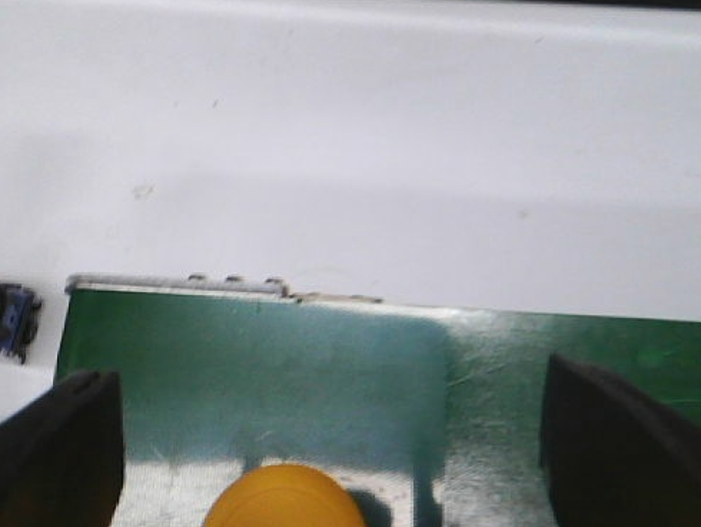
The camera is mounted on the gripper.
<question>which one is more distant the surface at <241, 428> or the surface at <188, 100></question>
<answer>I think the surface at <188, 100>.</answer>
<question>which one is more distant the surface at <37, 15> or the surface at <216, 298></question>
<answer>I think the surface at <37, 15>.</answer>
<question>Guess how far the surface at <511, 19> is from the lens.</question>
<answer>The camera is 36.5 cm from the surface at <511, 19>.</answer>
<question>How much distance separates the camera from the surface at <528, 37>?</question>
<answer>Maybe 36.1 cm.</answer>
